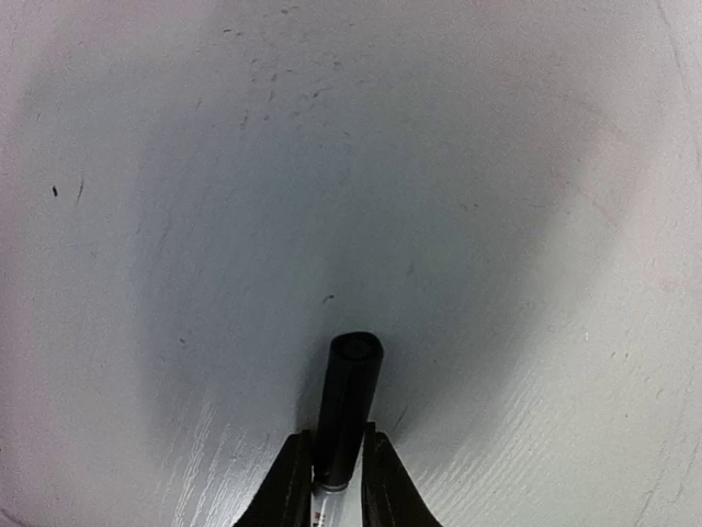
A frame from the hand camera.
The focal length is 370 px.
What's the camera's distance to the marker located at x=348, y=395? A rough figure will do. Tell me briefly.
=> The camera is 0.09 m from the marker located at x=348, y=395.
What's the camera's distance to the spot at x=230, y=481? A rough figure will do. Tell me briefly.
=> The camera is 0.10 m from the spot at x=230, y=481.
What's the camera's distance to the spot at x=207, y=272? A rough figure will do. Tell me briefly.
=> The camera is 0.09 m from the spot at x=207, y=272.
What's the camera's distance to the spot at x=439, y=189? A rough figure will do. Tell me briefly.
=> The camera is 0.08 m from the spot at x=439, y=189.
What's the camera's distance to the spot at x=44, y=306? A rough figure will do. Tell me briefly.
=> The camera is 0.09 m from the spot at x=44, y=306.
